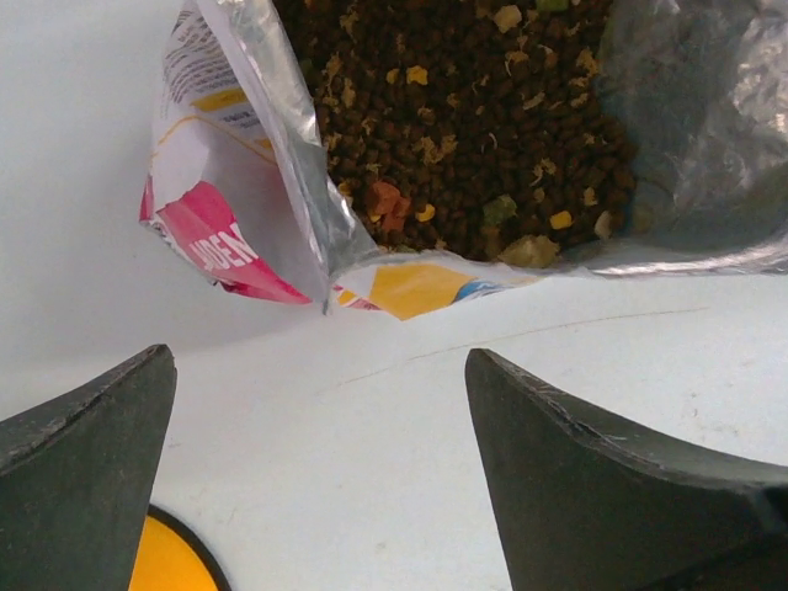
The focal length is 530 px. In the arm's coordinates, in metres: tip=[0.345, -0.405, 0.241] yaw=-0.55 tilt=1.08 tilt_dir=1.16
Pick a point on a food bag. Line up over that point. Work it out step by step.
Food bag: at (720, 83)
Where the gripper would land: (402, 377)
Error right in the image ~ 0.125 m
Error up in the image ~ 0.087 m
Image right, in the arm's axes = (cos(yaw), sin(yaw)) = (cos(-0.55), sin(-0.55)) = (0.853, -0.523)
Image up, in the arm's axes = (-sin(yaw), cos(yaw)) = (0.523, 0.853)
Move = error right * image right + error up * image up = 0.125 * (0.853, -0.523) + 0.087 * (0.523, 0.853) = (0.152, 0.009) m
Goal = tip + move = (0.345, -0.405) + (0.152, 0.009) = (0.497, -0.396) m
Length of the move = sqrt(0.152**2 + 0.009**2) = 0.152 m
Already lined up (within 0.02 m)? 0.152 >= 0.02, so no
